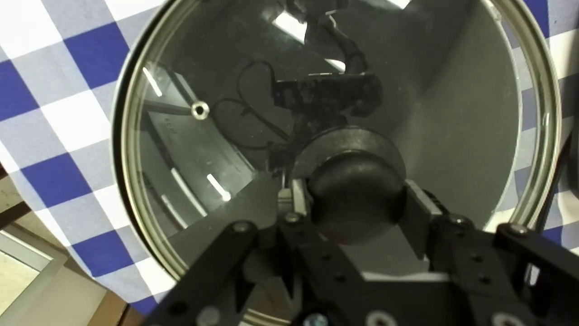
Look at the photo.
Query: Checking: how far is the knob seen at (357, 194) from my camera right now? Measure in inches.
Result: 5.9 inches.
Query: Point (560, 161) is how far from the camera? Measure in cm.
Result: 32.6 centimeters.
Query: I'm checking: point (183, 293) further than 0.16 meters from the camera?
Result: No.
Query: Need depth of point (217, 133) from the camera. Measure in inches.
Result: 7.9 inches.
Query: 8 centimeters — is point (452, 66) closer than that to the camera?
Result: No.
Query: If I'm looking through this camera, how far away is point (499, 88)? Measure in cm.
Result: 18.6 centimeters.
